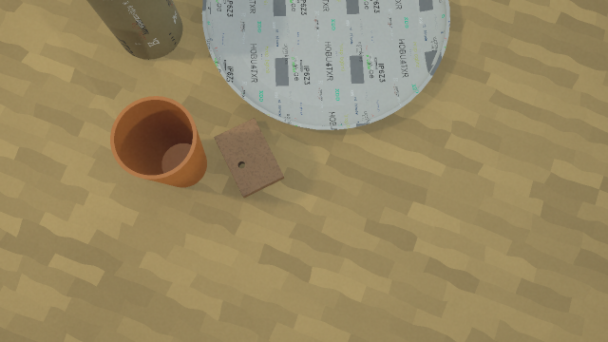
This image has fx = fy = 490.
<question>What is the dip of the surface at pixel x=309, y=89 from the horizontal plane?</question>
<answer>0°.</answer>
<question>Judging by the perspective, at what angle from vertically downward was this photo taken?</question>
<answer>11°.</answer>
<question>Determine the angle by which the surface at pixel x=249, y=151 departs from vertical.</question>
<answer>90°.</answer>
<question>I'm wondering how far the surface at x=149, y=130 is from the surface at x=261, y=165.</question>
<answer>4.3 in.</answer>
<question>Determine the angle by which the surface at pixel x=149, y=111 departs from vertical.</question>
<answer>6°.</answer>
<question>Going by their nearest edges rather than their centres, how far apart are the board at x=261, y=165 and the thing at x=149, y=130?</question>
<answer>0.6 in.</answer>
